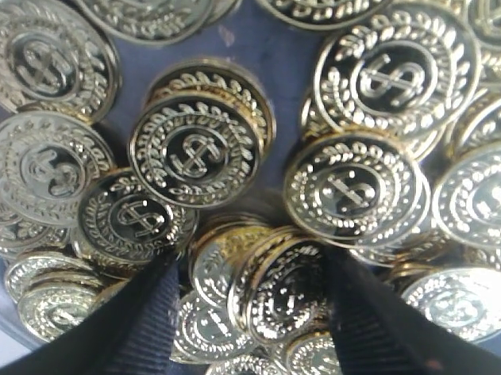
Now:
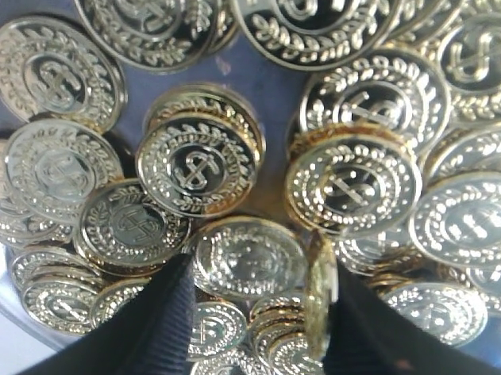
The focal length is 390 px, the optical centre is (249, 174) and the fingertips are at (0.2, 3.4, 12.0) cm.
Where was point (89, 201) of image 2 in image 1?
[83, 197]
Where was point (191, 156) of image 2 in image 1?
[189, 140]
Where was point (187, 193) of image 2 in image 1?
[185, 182]
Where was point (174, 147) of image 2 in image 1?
[170, 130]
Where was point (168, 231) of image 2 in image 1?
[173, 225]
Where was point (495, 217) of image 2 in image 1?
out of view
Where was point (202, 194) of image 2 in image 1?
[202, 182]
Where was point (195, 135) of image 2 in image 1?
[193, 116]
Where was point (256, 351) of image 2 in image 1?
[272, 355]
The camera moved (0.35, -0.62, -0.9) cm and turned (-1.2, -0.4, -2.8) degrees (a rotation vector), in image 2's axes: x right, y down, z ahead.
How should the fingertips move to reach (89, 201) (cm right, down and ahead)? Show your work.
Same point in image 1: (83, 197)
Lens distortion: small
Corrected for the turn = (83, 197) rotated by (1.2, 0.4, 2.8) degrees = (86, 181)
Parallax in y = 181 - 201 = -20 px
Pixels from centre = 181 - 174 = 7 px
Depth = (focal length · move down - pixels from centre · move ahead) / parallax = (390 · (-0.62) - 7 · (-0.9)) / (-20) = (-241.8 - (-6.3)) / (-20) = -235.5 / (-20) = 11.8 cm
Right of the camera = (x - centre x) · depth / focal length = (89 - 249) · 11.8 / 390 = -4.8 cm
Down from the camera = (y - centre y) · depth / focal length = (201 - 174) · 11.8 / 390 = 0.8 cm
From the fingertips = (right, down, depth) - fingertips = (-4.8, 0.8, 11.8) - (0.2, 3.4, 12.0) = (-5.0, -2.6, -0.2) cm
Between the fingers? no
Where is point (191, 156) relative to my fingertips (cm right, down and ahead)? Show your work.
Same point in image 1: (189, 140)
Lens distortion: small
Corrected for the turn = (189, 140) rotated by (1.2, 0.4, 2.8) degrees = (194, 129)
Parallax in y = 129 - 156 = -27 px
Pixels from centre = 129 - 174 = -45 px
Depth = (focal length · move down - pixels from centre · move ahead) / parallax = (390 · (-0.62) - (-45) · (-0.9)) / (-27) = (-241.8 - 40.5) / (-27) = -282.3 / (-27) = 10.5 cm
Right of the camera = (x - centre x) · depth / focal length = (191 - 249) · 10.5 / 390 = -1.6 cm
Down from the camera = (y - centre y) · depth / focal length = (156 - 174) · 10.5 / 390 = -0.5 cm
From the fingertips = (right, down, depth) - fingertips = (-1.6, -0.5, 10.5) - (0.2, 3.4, 12.0) = (-1.8, -3.9, -1.5) cm
Between the fingers? no
